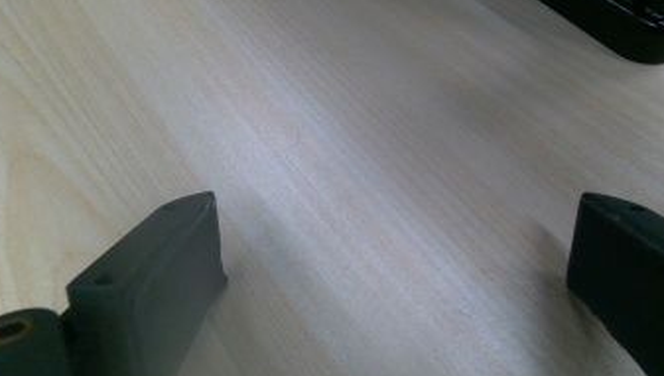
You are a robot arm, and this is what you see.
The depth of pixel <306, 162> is 118 mm.
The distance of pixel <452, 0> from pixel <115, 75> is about 114 mm.
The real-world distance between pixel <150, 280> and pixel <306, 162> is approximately 62 mm.
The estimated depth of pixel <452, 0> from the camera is 146 mm.
